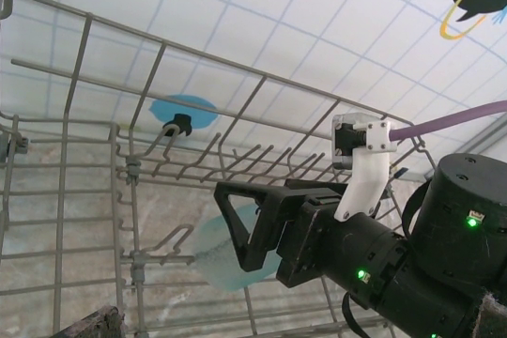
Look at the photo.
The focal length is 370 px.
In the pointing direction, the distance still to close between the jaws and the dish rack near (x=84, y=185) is 27.8 centimeters.
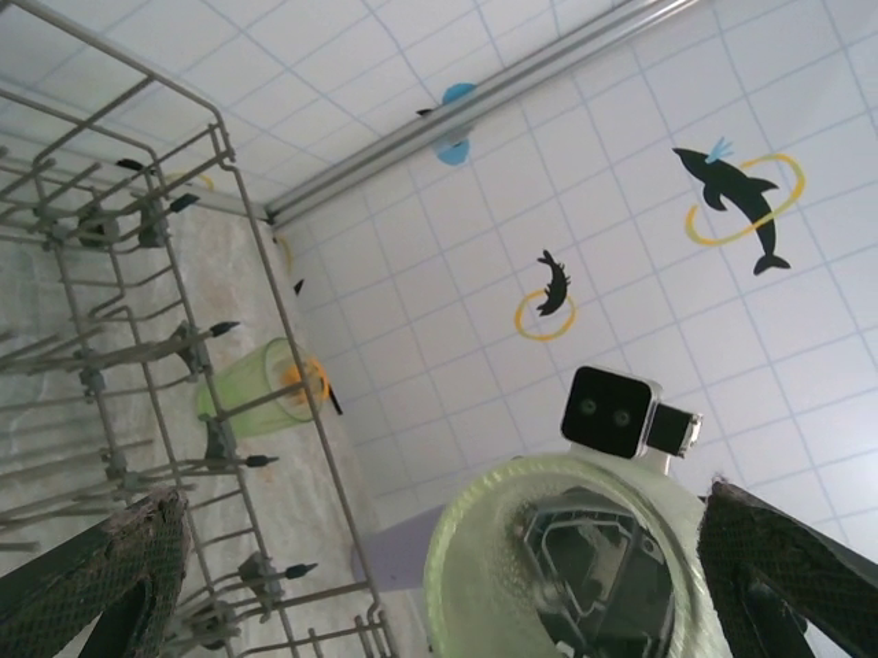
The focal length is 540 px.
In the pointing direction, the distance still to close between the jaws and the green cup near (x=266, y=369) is 32.9 centimeters.
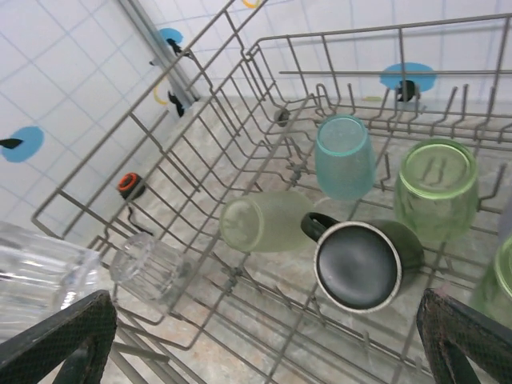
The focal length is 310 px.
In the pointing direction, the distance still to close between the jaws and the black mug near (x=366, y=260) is 15.0 centimeters.
